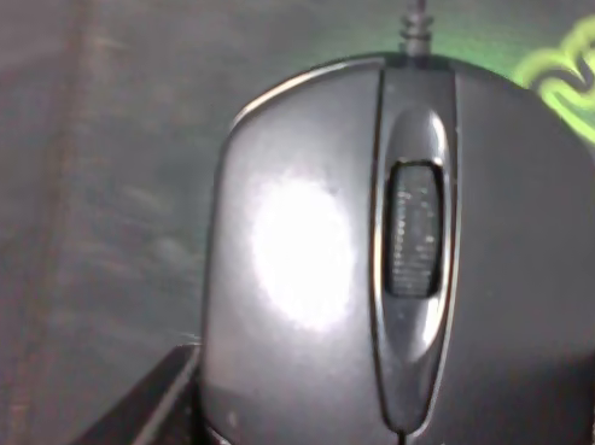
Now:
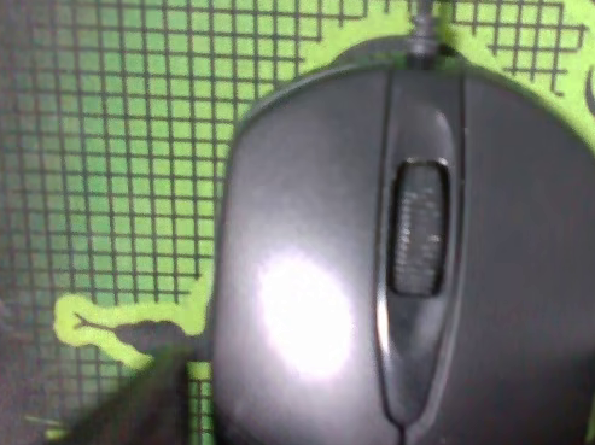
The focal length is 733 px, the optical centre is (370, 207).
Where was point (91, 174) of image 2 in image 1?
hidden
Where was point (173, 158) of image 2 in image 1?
hidden
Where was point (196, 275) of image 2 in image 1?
hidden
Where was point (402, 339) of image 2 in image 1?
moved
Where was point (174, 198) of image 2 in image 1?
hidden
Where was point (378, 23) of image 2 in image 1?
hidden
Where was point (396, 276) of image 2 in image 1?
moved
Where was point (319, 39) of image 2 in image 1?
hidden
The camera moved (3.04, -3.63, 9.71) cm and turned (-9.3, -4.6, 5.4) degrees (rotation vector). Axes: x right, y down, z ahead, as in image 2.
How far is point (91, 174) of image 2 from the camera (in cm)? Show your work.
Match in image 1: hidden, so can't triangulate
Depth ≈ 13.0 cm
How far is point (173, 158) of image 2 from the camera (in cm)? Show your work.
Match in image 1: hidden, so can't triangulate
Depth ≈ 13.0 cm
